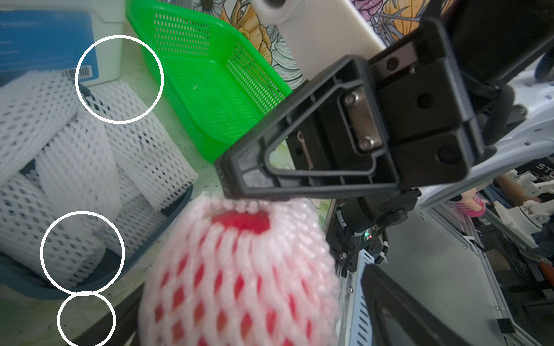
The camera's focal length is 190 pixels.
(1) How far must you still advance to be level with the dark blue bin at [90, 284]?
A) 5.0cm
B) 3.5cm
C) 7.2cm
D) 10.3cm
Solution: B)
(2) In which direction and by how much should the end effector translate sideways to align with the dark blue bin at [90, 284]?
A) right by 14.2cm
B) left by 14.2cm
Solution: B)
